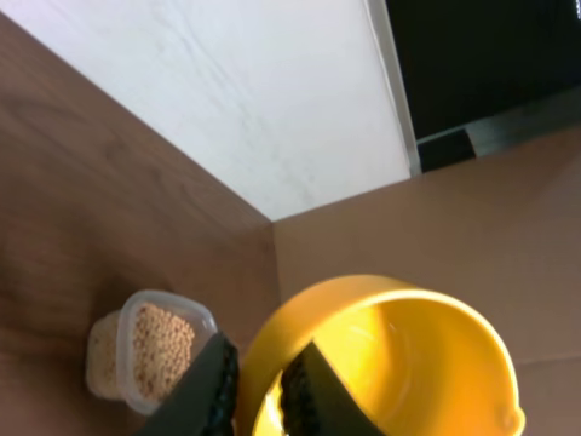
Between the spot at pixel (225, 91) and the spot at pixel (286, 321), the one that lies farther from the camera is the spot at pixel (225, 91).
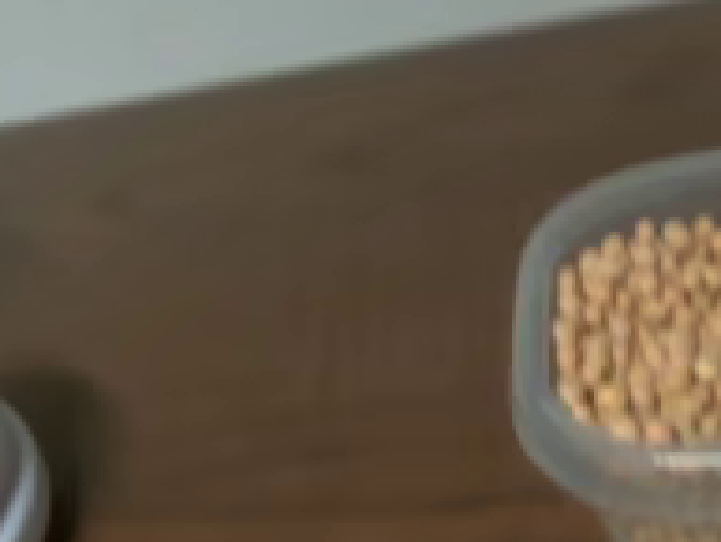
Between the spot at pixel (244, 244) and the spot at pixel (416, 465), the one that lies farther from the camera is the spot at pixel (244, 244).
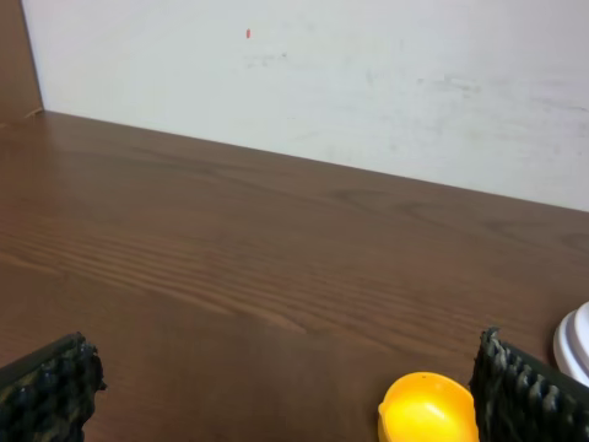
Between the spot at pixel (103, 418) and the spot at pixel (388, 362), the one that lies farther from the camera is the spot at pixel (388, 362).
